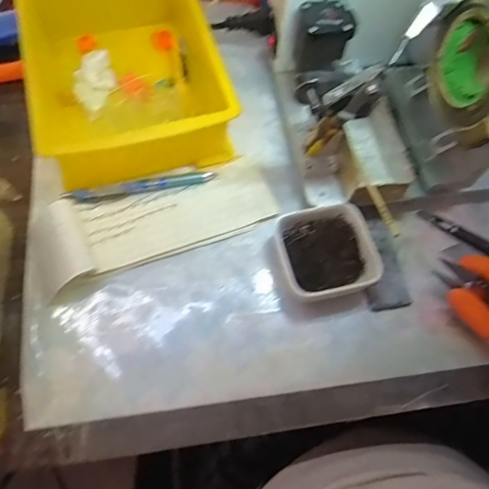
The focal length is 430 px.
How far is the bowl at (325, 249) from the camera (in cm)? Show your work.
Endpoints: (280, 264), (373, 239)
Physical size: about 8.5 cm
Size in pixels = sqrt((373 - 280)^2 + (264 - 239)^2) = 96 px
Depth = focal length * physical size / size in pixels = 430 * 8.5 / 96 = 38.1 cm
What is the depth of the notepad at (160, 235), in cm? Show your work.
Endpoints: (44, 256), (265, 180)
Physical size: about 21.8 cm
Size in pixels = sqrt((265 - 44)^2 + (256 - 180)^2) = 234 px
Depth = focal length * physical size / size in pixels = 430 * 21.8 / 234 = 40.1 cm
